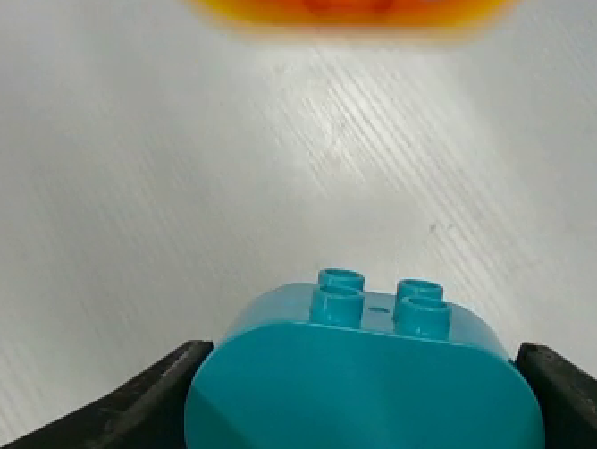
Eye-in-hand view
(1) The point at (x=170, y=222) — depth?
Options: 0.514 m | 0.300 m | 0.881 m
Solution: 0.300 m
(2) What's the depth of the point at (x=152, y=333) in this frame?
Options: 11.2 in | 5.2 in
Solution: 11.2 in
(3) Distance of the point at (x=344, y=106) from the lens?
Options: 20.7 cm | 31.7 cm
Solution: 31.7 cm
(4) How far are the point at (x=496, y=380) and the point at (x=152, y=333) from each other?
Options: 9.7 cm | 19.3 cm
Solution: 19.3 cm
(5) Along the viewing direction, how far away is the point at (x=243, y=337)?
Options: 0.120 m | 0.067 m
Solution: 0.120 m
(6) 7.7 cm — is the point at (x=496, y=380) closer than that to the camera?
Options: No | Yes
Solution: No
